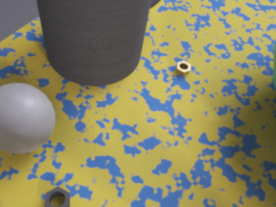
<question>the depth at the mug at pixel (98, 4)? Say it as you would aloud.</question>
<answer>Six inches</answer>
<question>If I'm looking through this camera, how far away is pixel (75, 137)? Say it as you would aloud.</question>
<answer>Seven inches</answer>
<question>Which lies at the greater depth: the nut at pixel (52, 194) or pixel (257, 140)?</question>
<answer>Pixel (257, 140)</answer>
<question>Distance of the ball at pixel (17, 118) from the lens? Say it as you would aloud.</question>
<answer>Six inches</answer>
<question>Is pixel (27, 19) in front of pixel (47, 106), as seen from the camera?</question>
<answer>No</answer>
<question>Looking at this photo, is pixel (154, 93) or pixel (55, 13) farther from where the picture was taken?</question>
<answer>Pixel (154, 93)</answer>
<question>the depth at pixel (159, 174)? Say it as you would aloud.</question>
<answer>Seven inches</answer>
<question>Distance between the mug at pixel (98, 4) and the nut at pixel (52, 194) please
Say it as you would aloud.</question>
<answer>Four inches</answer>
